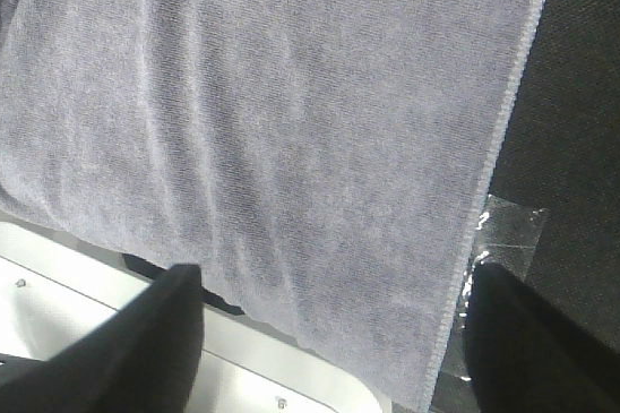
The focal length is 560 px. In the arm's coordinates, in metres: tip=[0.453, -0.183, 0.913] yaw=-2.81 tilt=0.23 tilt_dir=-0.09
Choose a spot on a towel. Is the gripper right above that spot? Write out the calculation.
Towel: at (255, 77)
Spot straight below the gripper: (398, 135)
Error right in the picture ≈ -0.075 m
Error up in the picture ≈ 0.025 m
Picture right, in the arm's axes = (cos(yaw), sin(yaw)) = (cos(-2.81), sin(-2.81)) = (-0.946, -0.326)
Picture up, in the arm's axes = (-sin(yaw), cos(yaw)) = (0.326, -0.946)
Move = error right × picture right + error up × picture up = -0.075 × (-0.946, -0.326) + 0.025 × (0.326, -0.946) = (0.079, 0.001) m
New position = tip + move = (0.453, -0.183) + (0.079, 0.001) = (0.532, -0.182) m
Length of the move = √(0.079² + 0.001²) = 0.079 m
Lined up (within 0.02 m)? 0.079 ≥ 0.02, so no
